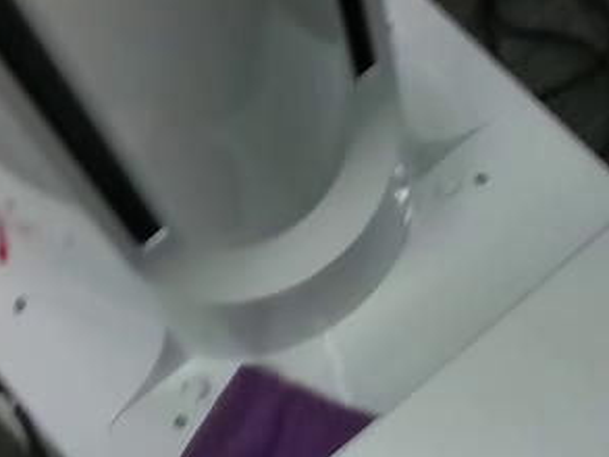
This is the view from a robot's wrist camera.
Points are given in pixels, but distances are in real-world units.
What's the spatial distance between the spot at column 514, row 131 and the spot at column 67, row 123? Approximately 379 mm
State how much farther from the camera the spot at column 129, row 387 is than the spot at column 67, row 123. Approximately 255 mm
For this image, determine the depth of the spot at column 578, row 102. Approximately 1153 mm
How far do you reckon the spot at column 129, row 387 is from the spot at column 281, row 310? Approximately 120 mm
